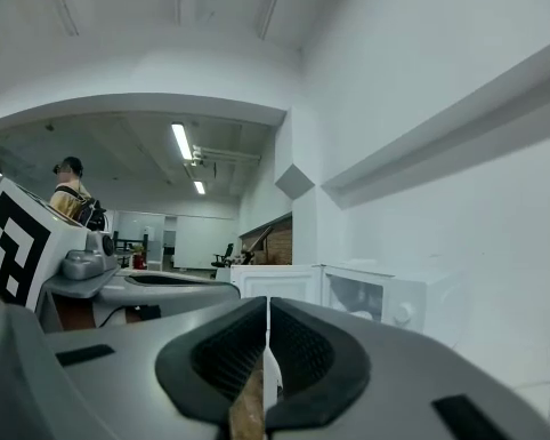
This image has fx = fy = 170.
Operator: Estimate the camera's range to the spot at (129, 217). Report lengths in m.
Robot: 5.00
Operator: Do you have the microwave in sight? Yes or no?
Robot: yes
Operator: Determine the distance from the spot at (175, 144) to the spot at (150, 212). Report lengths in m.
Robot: 2.95
